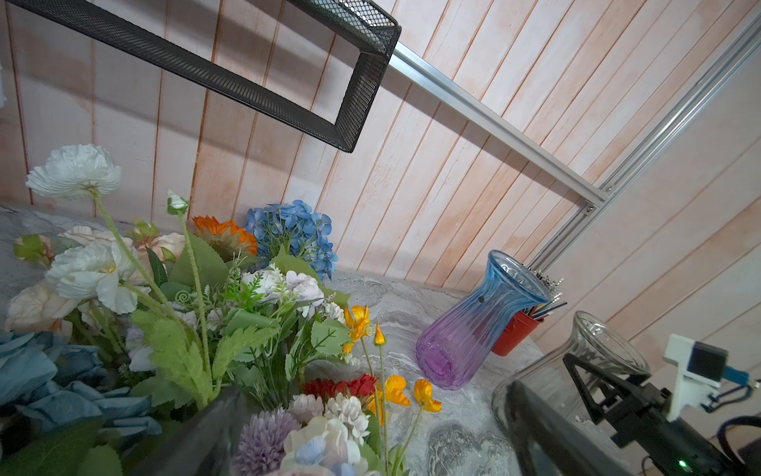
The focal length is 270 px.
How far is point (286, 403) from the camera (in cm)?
28.7
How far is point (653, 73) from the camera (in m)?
0.564
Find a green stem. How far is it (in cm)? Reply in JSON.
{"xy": [202, 318], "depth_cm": 24.8}
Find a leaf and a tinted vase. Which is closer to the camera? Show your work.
Leaf: at (62, 443), depth ~ 14.9 cm
Tinted vase: at (456, 344), depth ~ 42.2 cm
Comparison: 14.9 < 42.2
Closer: leaf
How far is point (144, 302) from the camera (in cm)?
24.1
